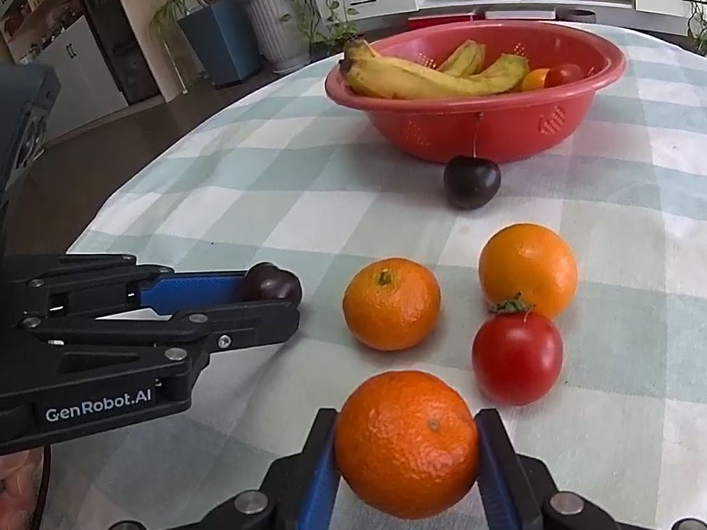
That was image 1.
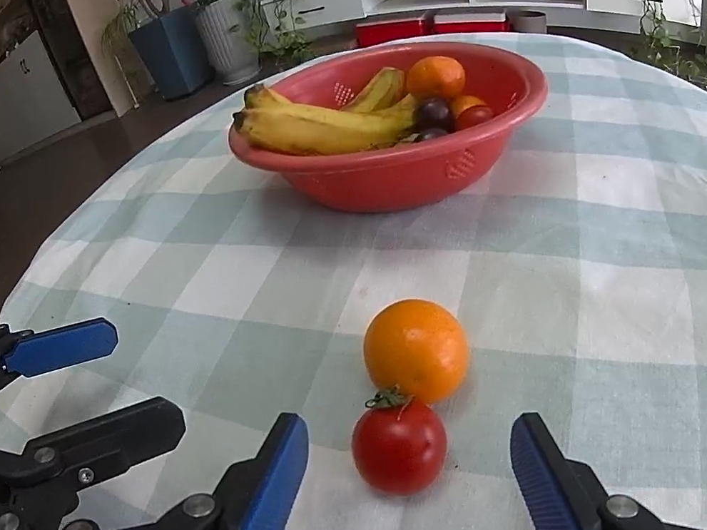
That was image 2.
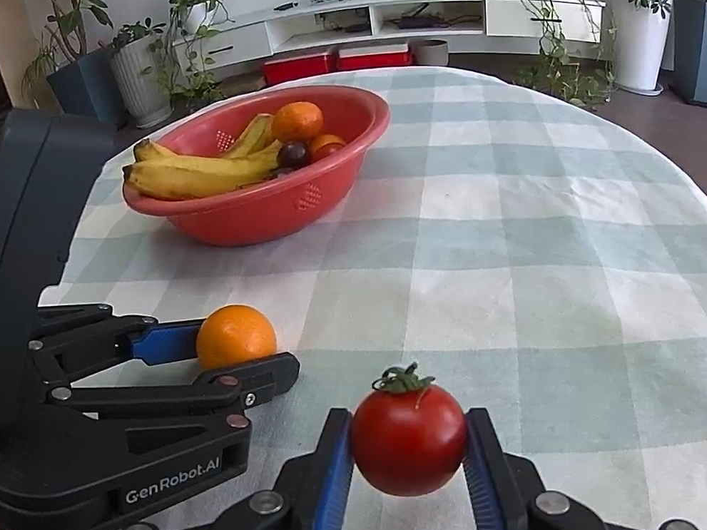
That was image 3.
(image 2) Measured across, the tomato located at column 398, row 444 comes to 3.1 cm.
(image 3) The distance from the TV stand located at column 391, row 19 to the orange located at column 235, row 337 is 215.7 cm.
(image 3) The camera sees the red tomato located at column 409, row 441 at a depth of 10.2 cm.
